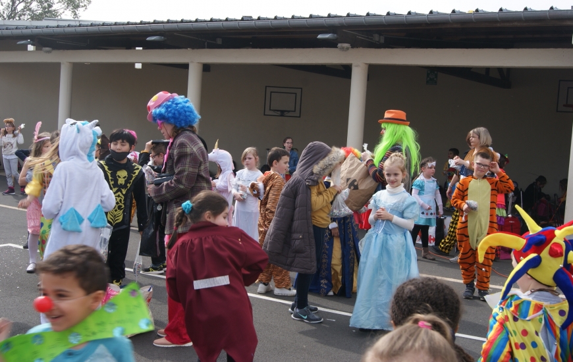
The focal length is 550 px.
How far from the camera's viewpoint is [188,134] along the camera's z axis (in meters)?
4.47

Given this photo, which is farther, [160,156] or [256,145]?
[256,145]

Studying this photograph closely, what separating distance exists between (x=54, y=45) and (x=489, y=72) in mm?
11773

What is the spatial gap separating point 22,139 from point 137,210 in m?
9.89

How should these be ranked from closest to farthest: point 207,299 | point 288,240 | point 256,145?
point 207,299 → point 288,240 → point 256,145

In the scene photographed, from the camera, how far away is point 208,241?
128 inches

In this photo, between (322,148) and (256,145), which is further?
(256,145)

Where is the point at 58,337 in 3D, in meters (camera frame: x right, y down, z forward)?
(-0.78, 0.54, 1.87)

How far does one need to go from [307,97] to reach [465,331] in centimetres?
1316

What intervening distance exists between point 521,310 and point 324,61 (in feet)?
28.5

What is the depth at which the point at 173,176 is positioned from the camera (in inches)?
178

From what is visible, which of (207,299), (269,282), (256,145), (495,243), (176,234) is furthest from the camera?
(256,145)

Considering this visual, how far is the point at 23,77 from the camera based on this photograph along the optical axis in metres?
19.3

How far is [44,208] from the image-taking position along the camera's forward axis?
3.91 meters

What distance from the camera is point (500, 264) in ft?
26.1

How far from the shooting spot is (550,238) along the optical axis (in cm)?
266

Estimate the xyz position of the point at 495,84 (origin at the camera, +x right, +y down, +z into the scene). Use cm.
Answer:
(566, -261, 1479)

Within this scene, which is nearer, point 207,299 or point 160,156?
point 207,299

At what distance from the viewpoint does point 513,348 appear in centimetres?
256

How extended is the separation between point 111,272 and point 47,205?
113 centimetres

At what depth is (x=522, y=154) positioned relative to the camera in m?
15.2

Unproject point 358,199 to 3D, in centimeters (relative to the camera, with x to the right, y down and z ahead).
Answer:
(84, 21, 639)

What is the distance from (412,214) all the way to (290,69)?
13355 mm
